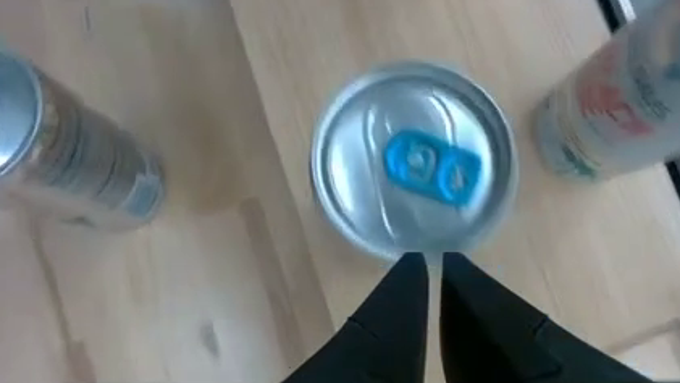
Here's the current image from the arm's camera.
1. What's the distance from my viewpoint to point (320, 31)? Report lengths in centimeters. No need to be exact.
Roughly 28 centimetres.
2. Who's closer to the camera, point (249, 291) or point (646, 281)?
Going with point (646, 281).
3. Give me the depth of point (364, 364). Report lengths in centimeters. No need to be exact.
Roughly 6 centimetres.
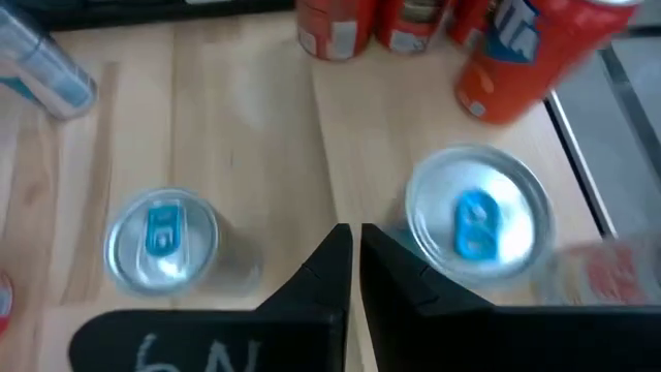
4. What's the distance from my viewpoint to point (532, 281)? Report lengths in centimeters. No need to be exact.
Roughly 23 centimetres.
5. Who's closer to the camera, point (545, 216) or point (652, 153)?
Going with point (545, 216).
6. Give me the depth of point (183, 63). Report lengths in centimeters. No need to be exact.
Roughly 34 centimetres.
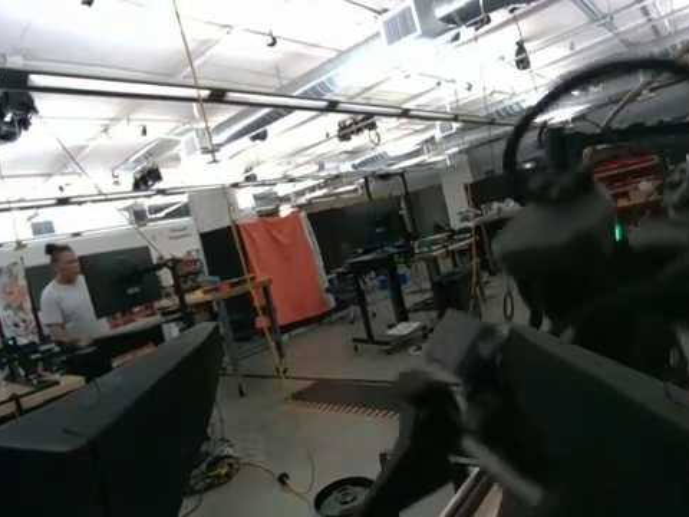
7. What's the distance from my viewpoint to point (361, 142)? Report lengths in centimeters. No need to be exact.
Roughly 579 centimetres.
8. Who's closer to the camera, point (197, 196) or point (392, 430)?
Going with point (392, 430).
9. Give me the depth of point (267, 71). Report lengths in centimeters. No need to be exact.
Roughly 451 centimetres.
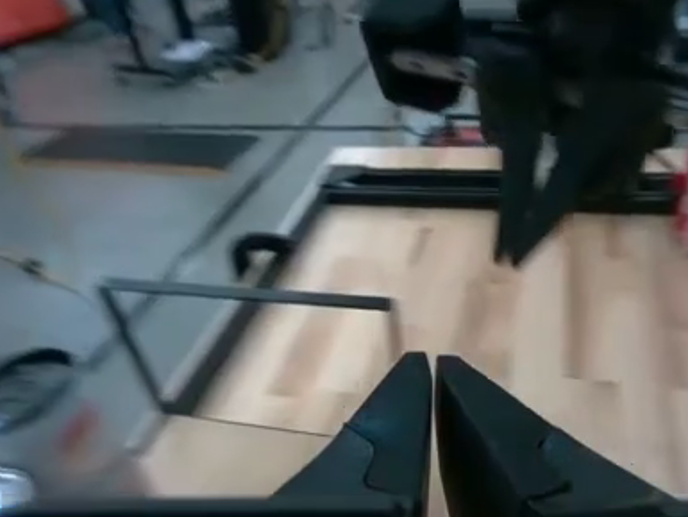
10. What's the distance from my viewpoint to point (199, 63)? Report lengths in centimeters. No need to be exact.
Roughly 444 centimetres.
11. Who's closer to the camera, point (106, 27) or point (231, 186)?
Going with point (231, 186).
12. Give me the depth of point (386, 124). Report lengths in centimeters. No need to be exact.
Roughly 324 centimetres.
